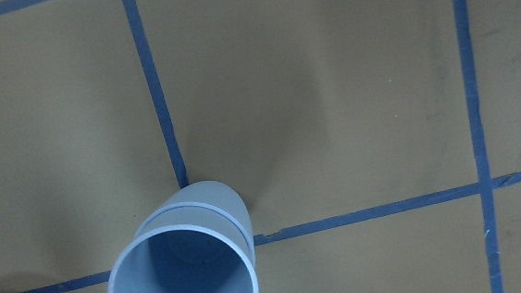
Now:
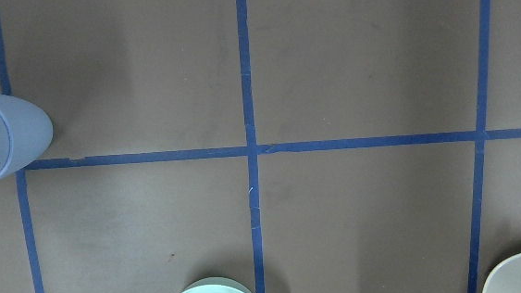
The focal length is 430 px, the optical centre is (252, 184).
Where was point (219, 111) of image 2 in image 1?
[441, 147]
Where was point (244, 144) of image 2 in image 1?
[475, 180]
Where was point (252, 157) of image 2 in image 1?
[485, 194]
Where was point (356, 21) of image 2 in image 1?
out of view
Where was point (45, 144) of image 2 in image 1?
hidden
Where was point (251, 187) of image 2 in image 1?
[487, 230]
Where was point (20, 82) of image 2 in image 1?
[196, 158]
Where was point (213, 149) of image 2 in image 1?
[436, 193]
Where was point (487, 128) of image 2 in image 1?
out of view
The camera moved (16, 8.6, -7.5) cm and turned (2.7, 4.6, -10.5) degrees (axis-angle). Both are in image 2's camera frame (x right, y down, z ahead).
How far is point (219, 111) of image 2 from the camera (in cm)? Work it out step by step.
In image 1: (441, 147)
Lens distortion: small
With the camera's turn undone = (441, 147) rotated by (-2.7, -4.6, 10.5) degrees = (403, 199)
Parallax in x = 403 - 219 = 184 px
Pixels from centre = 403 - 252 = 151 px
Depth = (focal length * move right - pixels from centre * move ahead) / parallax = (430 * 16 - 151 * (-7.5)) / 184 = (6880 - (-1132.5)) / 184 = 8012.5 / 184 = 43.5 cm
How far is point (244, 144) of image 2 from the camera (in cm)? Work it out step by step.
In image 1: (475, 180)
Lens distortion: small
With the camera's turn undone = (475, 180) rotated by (-2.7, -4.6, 10.5) degrees = (429, 236)
Parallax in x = 429 - 244 = 185 px
Pixels from centre = 429 - 252 = 177 px
Depth = (focal length * move right - pixels from centre * move ahead) / parallax = (430 * 16 - 177 * (-7.5)) / 185 = (6880 - (-1327.5)) / 185 = 8207.5 / 185 = 44.4 cm
